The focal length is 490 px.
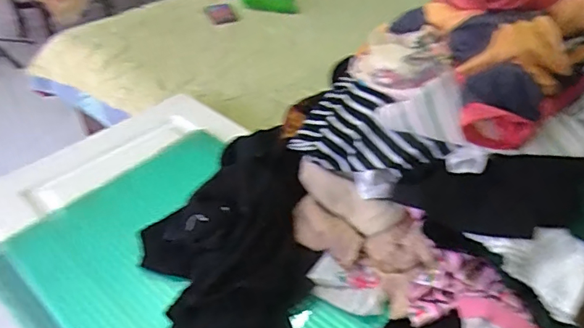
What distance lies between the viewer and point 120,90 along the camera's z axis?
1063 millimetres

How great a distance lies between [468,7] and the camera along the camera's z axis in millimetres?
531

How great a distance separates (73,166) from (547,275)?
725mm

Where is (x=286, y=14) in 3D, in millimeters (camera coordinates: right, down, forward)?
(-13, -405, 1313)

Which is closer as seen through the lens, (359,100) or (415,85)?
(415,85)

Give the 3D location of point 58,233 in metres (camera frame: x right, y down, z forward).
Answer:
(-0.326, 0.097, 0.708)

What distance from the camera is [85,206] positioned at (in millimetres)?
732

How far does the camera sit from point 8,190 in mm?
780

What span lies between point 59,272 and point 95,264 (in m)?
0.046

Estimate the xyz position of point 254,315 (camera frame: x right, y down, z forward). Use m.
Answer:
(-0.043, 0.177, 0.576)

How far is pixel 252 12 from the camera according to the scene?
1258 mm

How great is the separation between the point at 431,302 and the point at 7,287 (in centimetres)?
54.3

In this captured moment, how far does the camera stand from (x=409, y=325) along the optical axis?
56.0 cm

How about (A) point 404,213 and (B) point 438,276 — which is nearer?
(B) point 438,276

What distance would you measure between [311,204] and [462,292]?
23.2 centimetres

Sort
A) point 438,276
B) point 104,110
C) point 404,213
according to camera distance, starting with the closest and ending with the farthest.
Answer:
point 438,276
point 404,213
point 104,110

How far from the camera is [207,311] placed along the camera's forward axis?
1.921ft

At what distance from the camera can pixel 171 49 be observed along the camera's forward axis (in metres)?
1.151

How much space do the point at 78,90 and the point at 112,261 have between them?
24.03 inches

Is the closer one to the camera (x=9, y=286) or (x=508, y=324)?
(x=508, y=324)

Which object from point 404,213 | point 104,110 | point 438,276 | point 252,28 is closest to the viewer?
point 438,276

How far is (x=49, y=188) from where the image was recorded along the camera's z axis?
31.36 inches

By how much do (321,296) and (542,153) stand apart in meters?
0.312
